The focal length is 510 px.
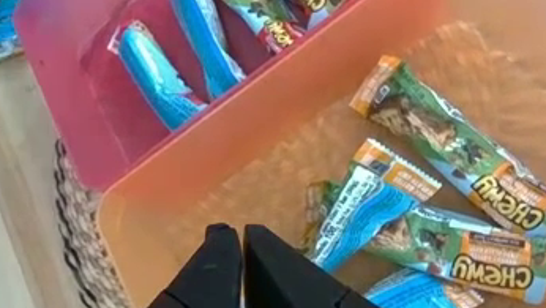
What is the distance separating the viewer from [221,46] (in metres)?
0.346

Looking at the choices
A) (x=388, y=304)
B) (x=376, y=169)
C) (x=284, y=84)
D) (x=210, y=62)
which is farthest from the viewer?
(x=210, y=62)

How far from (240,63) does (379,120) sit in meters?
0.108

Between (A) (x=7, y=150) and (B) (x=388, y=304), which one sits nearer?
(B) (x=388, y=304)

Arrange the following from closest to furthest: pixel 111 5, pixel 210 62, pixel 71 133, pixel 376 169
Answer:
1. pixel 376 169
2. pixel 71 133
3. pixel 210 62
4. pixel 111 5

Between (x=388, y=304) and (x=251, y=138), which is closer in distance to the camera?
(x=388, y=304)

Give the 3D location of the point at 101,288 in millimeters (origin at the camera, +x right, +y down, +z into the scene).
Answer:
(-120, 94, 346)

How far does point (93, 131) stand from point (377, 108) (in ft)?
0.629

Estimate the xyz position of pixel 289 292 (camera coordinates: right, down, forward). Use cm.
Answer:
(0.2, 2.0, 7.5)

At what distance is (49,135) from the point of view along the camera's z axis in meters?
0.411

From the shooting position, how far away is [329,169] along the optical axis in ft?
1.067

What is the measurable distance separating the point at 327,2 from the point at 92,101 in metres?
0.195

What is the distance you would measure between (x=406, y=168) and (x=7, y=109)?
0.359 metres

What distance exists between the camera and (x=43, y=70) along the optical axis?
34.9cm

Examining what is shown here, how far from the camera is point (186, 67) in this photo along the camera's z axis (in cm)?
37.1

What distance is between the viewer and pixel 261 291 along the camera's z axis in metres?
0.086

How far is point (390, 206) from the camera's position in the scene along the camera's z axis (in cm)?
26.0

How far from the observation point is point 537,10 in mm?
263

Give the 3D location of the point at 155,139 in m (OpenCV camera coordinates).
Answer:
(-0.086, -0.010, 0.369)

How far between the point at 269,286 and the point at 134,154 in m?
0.307

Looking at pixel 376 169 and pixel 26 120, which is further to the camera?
pixel 26 120

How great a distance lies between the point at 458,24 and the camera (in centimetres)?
32.8

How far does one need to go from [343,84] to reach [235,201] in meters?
0.100
